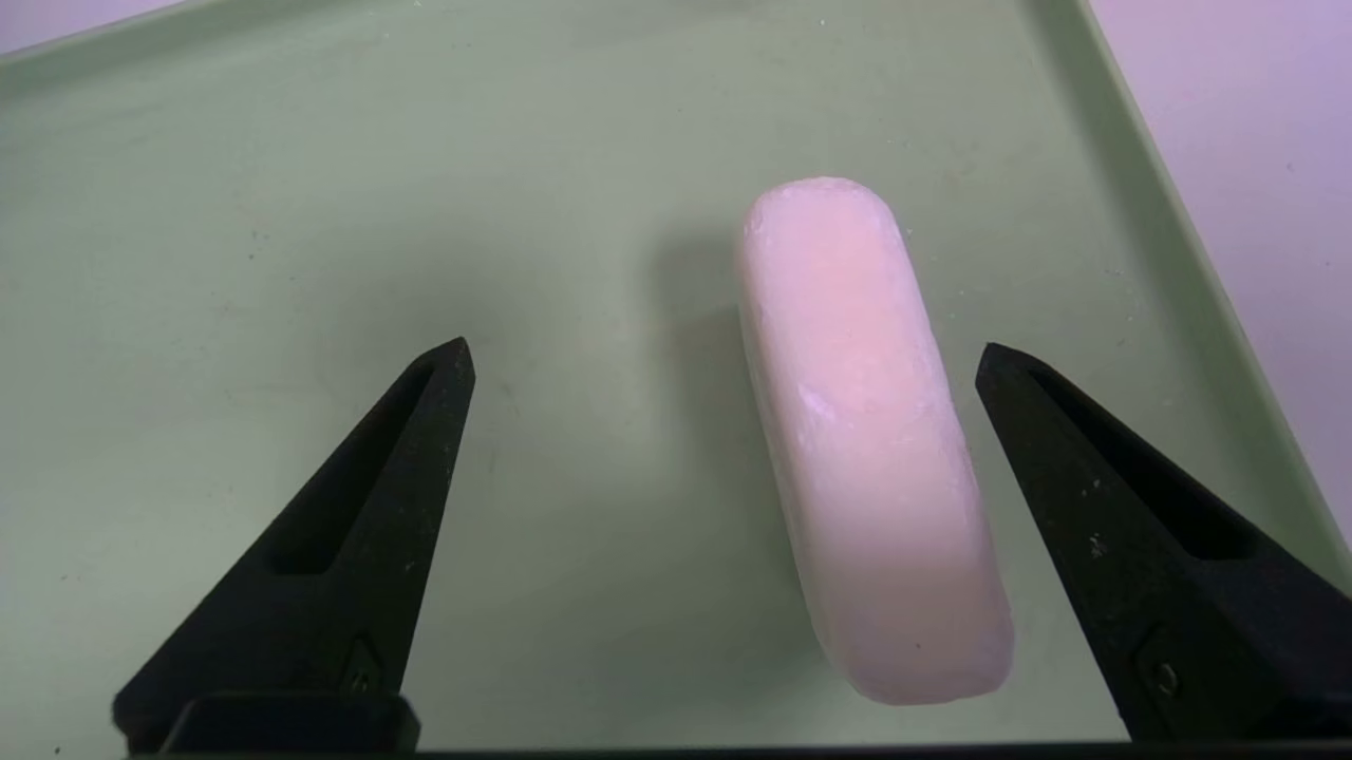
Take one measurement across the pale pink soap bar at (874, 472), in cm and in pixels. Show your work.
Physical span: about 8.6 cm
Edge pixels: (801, 180), (932, 704)
Span in pixels = sqrt((932 - 801)^2 + (704 - 180)^2) = 540 px
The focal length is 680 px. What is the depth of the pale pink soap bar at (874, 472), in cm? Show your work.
Distance = focal length * physical span / span in pixels = 680 * 8.6 / 540 = 10.8 cm
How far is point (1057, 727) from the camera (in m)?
0.149
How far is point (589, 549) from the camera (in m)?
0.162
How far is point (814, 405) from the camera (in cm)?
10.8
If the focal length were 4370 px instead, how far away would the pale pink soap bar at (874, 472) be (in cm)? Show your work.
Distance = focal length * physical span / span in pixels = 4370 * 8.6 / 540 = 69.6 cm
